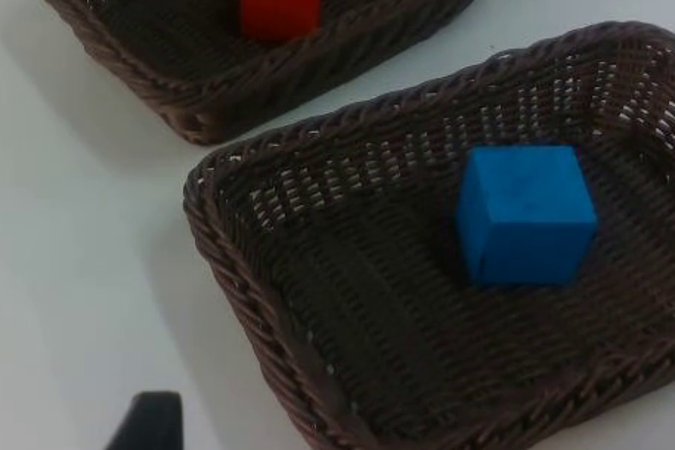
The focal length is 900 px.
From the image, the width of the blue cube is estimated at 6.9 centimeters.
